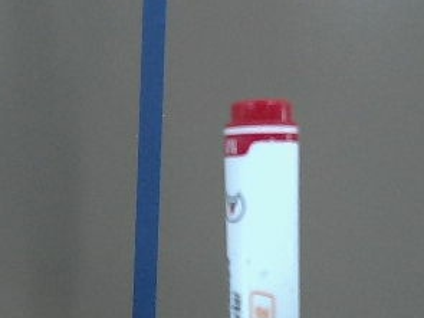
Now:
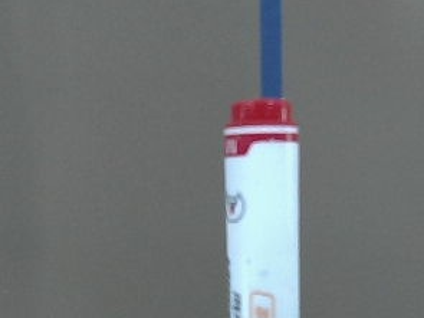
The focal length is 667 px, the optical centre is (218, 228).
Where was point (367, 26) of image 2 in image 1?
[258, 39]
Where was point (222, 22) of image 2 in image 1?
[98, 30]
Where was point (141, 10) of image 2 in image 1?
[10, 15]
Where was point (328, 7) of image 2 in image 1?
[216, 17]
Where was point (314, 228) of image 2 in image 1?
[192, 259]
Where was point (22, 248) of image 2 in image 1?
out of view
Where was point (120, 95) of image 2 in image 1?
out of view
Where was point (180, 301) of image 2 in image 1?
out of view
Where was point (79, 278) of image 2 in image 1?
out of view
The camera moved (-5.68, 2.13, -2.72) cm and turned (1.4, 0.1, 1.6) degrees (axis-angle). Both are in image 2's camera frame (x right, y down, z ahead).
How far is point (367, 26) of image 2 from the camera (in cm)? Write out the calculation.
Same point in image 1: (258, 39)
Lens distortion: small
Without the rotation = (258, 39) rotated by (-1.4, -0.1, -1.6) degrees = (252, 55)
Parallax in x = 252 - 367 = -115 px
Pixels from centre = 252 - 218 = 34 px
Depth = (focal length * move right - pixels from centre * move ahead) / parallax = (667 * (-5.68) - 34 * (-2.72)) / (-115) = (-3788.56 - (-92.48)) / (-115) = -3696.08 / (-115) = 32.1 cm
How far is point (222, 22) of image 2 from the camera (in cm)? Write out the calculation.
Same point in image 1: (98, 30)
Lens distortion: small
Without the rotation = (98, 30) rotated by (-1.4, -0.1, -1.6) degrees = (92, 51)
Parallax in x = 92 - 222 = -130 px
Pixels from centre = 92 - 218 = -126 px
Depth = (focal length * move right - pixels from centre * move ahead) / parallax = (667 * (-5.68) - (-126) * (-2.72)) / (-130) = (-3788.56 - 342.72) / (-130) = -4131.28 / (-130) = 31.8 cm
